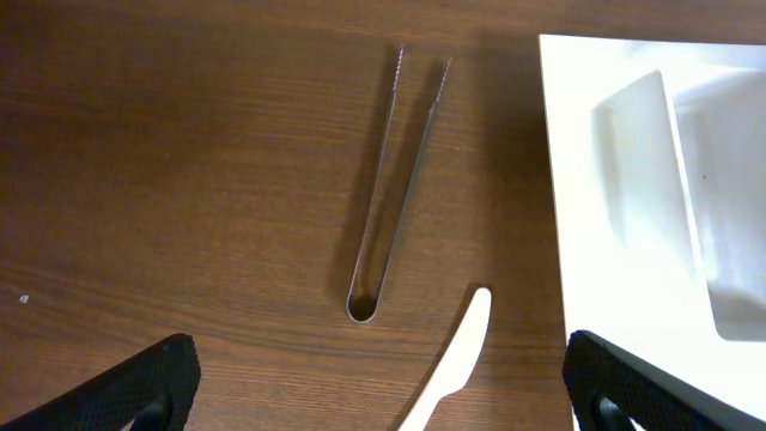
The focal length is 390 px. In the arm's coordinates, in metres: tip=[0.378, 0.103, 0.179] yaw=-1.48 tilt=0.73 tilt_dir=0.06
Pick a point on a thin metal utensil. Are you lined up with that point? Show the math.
Thin metal utensil: pixel (368, 301)
Going straight down, the gripper lands at: (375, 335)
Error right in the picture ≈ -0.006 m
Error up in the picture ≈ 0.024 m
Picture right, in the arm's axes = (cos(yaw), sin(yaw)) = (cos(-1.48), sin(-1.48)) = (0.091, -0.996)
Picture up, in the arm's axes = (-sin(yaw), cos(yaw)) = (0.996, 0.091)
Move = error right × picture right + error up × picture up = -0.006 × (0.091, -0.996) + 0.024 × (0.996, 0.091) = (0.023, 0.008) m
Goal = tip + move = (0.378, 0.103) + (0.023, 0.008) = (0.401, 0.111) m
Distance to move = √(0.023² + 0.008²) = 0.024 m
Lined up (within 0.02 m)? 0.024 ≥ 0.02, so no
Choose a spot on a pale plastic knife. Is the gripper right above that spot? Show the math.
Pale plastic knife: pixel (448, 381)
Going straight down, the gripper lands at: (375, 335)
Error right in the picture ≈ 0.051 m
Error up in the picture ≈ -0.031 m
Picture right, in the arm's axes = (cos(yaw), sin(yaw)) = (cos(-1.48), sin(-1.48)) = (0.091, -0.996)
Picture up, in the arm's axes = (-sin(yaw), cos(yaw)) = (0.996, 0.091)
Move = error right × picture right + error up × picture up = 0.051 × (0.091, -0.996) + (-0.031) × (0.996, 0.091) = (-0.026, -0.054) m
Goal = tip + move = (0.378, 0.103) + (-0.026, -0.054) = (0.352, 0.049) m
Distance to move = √((-0.026)² + (-0.054)²) = 0.060 m
Lined up (within 0.02 m)? 0.060 ≥ 0.02, so no
